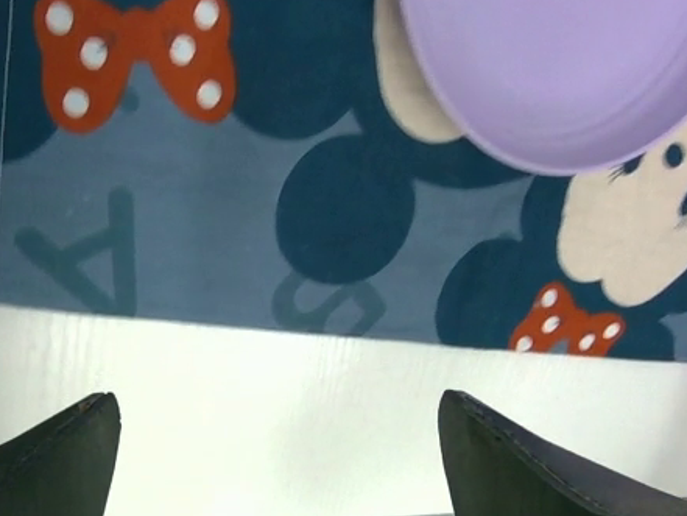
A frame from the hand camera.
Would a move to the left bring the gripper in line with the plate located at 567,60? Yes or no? no
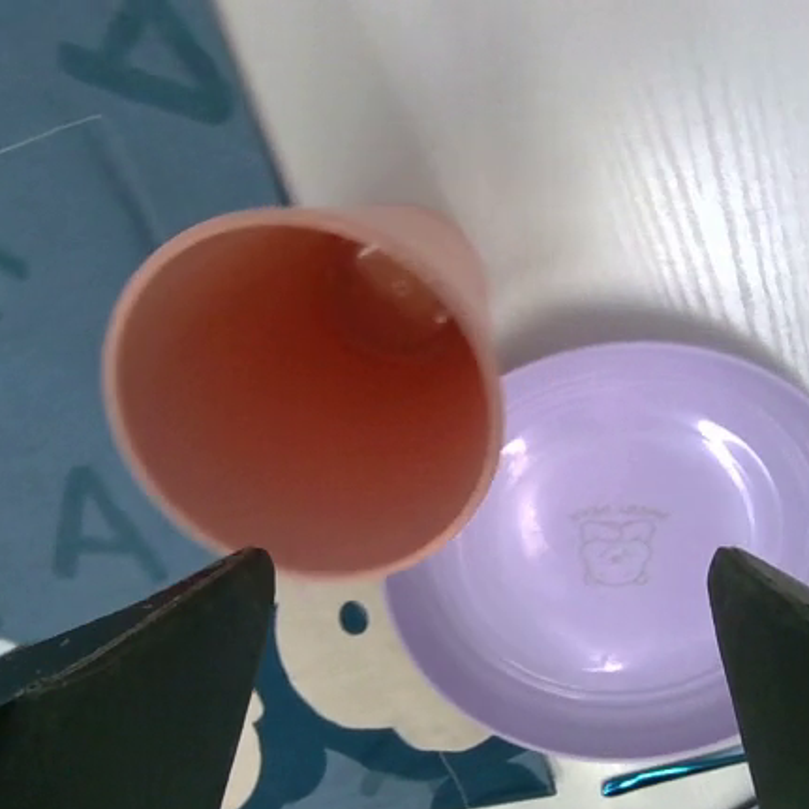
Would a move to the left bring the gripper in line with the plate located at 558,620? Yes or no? no
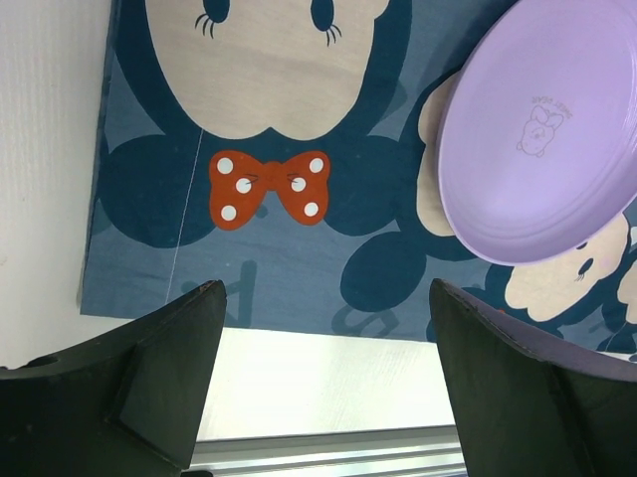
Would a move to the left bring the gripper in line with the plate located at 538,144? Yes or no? no
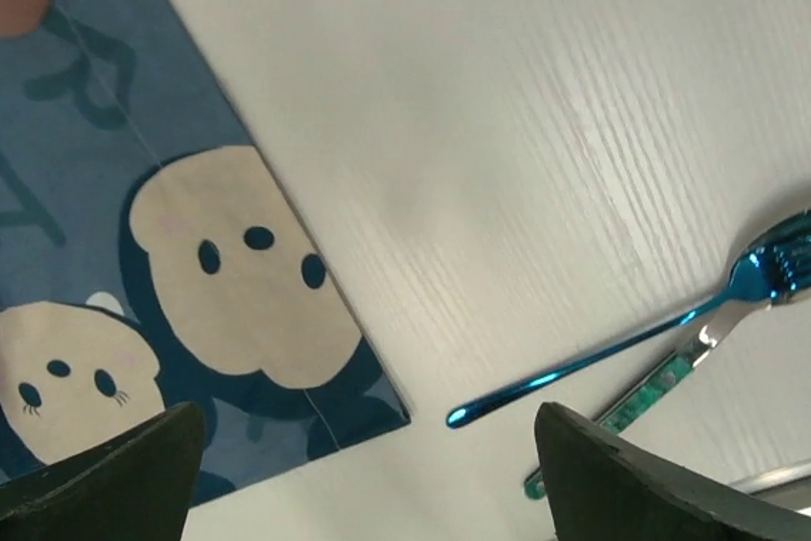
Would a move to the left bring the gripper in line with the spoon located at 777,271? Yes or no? no
